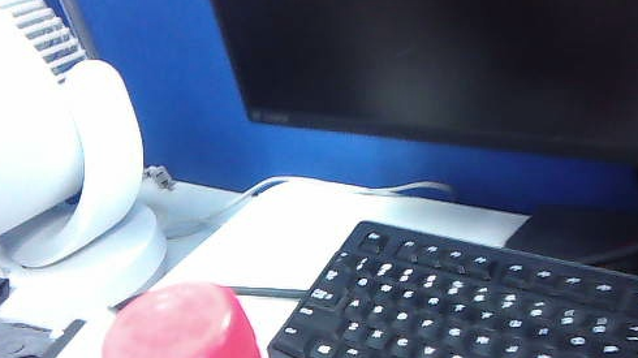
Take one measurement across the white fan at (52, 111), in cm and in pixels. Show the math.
Real size ≈ 24.2 cm
Opposite edges: (52, 12), (52, 283)
Size in pixels = 283 - 12 = 271 px
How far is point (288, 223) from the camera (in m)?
0.573
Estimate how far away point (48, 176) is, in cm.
49.2
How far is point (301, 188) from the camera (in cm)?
62.9
